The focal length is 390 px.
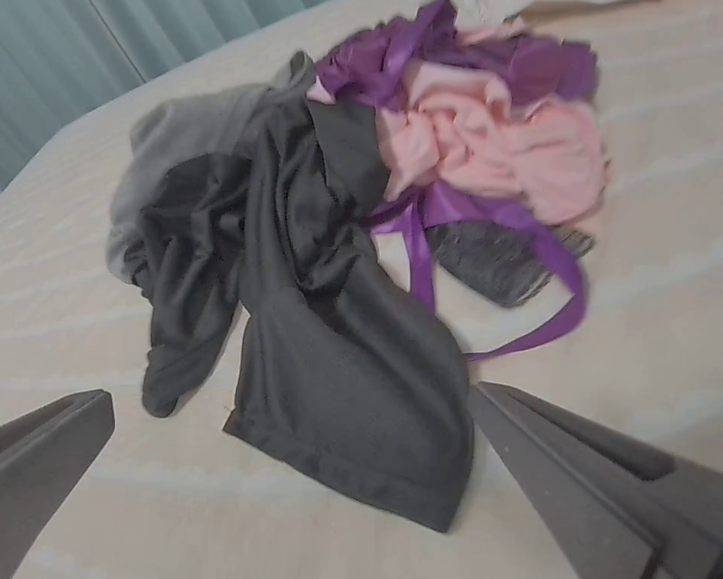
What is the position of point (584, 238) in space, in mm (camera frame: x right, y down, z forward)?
(142, -26, 238)

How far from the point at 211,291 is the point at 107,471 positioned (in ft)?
0.529

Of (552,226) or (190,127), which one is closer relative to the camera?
(552,226)

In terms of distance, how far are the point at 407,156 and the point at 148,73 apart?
1.641m

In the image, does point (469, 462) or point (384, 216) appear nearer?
point (469, 462)

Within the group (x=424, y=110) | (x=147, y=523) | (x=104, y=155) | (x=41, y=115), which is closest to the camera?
(x=147, y=523)

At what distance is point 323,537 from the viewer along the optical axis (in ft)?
0.634

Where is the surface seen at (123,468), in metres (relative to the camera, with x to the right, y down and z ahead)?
(-0.163, 0.138, 0.246)

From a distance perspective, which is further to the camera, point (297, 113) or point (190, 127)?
point (190, 127)

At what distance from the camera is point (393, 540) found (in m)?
0.185

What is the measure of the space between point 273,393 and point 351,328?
62mm

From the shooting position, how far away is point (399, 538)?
0.606 feet

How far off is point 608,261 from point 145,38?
172.9 centimetres

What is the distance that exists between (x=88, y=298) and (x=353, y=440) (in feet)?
1.180

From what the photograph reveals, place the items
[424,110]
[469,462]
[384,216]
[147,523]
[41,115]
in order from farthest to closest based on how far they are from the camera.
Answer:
[41,115] > [384,216] > [424,110] > [147,523] > [469,462]

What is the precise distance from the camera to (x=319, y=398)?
0.727 ft

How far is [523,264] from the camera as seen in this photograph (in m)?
0.243

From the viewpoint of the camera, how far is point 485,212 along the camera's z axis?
271 mm

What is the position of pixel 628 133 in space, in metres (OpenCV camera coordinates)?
(0.221, -0.111, 0.276)

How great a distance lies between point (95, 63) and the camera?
50.22 inches

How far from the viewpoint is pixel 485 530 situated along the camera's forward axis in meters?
0.175

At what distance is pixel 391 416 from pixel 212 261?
19.0cm

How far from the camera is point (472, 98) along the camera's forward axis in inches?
10.21
